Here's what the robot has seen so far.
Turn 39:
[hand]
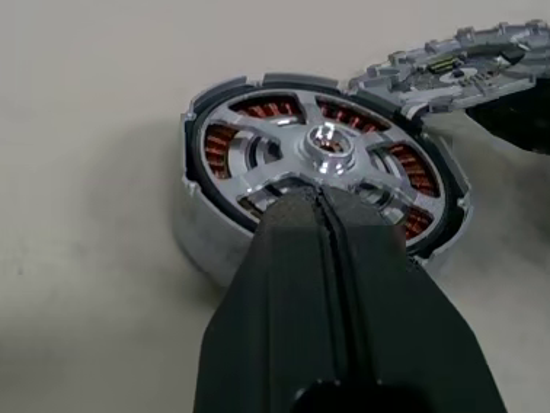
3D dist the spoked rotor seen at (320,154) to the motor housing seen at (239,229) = 38 millimetres
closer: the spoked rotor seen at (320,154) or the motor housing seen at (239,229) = The motor housing
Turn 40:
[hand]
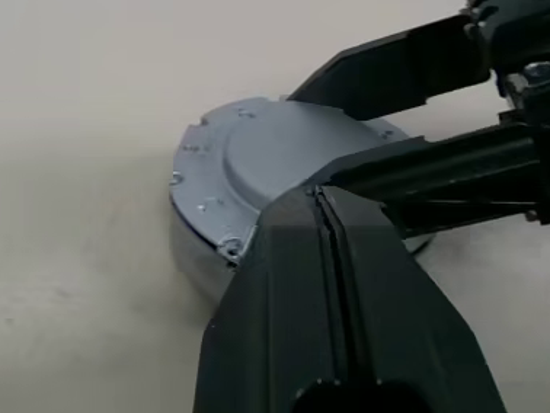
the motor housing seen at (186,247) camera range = 179 millimetres
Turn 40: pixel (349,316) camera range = 66 millimetres
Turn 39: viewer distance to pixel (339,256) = 74 millimetres
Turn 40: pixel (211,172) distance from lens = 184 millimetres
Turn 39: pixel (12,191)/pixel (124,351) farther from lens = Pixel (12,191)
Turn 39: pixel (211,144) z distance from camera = 169 millimetres
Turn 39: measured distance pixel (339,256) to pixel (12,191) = 136 millimetres
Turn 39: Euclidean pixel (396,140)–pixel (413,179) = 17 millimetres
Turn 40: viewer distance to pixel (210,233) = 165 millimetres
